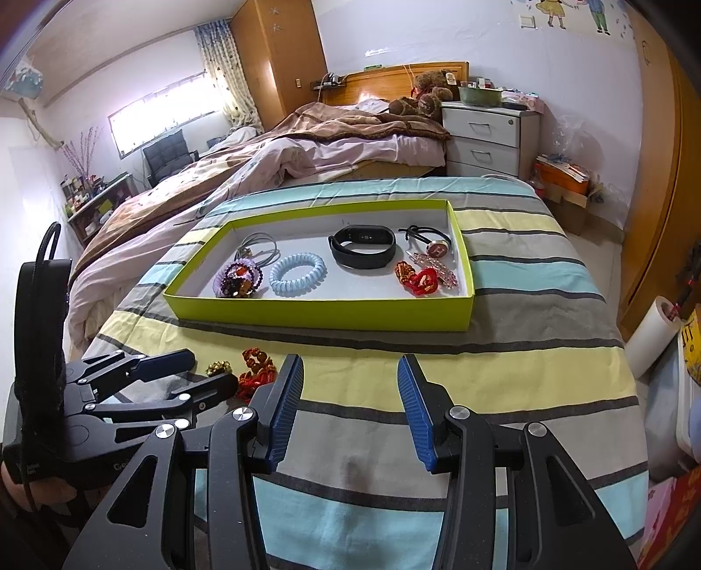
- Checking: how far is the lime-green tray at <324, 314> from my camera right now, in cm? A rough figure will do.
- approx. 19 cm
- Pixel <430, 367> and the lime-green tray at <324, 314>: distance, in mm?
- approx. 81 mm
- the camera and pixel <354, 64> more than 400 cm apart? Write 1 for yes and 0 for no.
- 0
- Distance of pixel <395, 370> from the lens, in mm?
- approx. 169 mm
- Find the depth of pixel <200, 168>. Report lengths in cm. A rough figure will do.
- approx. 134 cm
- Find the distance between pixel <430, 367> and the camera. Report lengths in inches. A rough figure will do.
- approx. 7 in
